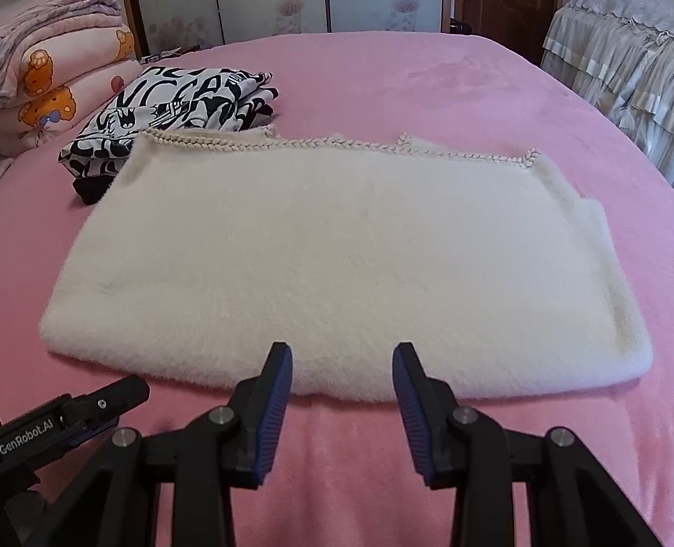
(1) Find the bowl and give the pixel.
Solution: Not in the image
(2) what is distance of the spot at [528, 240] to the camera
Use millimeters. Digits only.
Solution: 274
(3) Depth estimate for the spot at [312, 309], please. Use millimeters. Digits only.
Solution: 228
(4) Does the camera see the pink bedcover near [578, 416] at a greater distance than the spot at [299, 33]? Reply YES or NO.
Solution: NO
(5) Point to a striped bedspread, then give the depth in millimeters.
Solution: No striped bedspread in this image
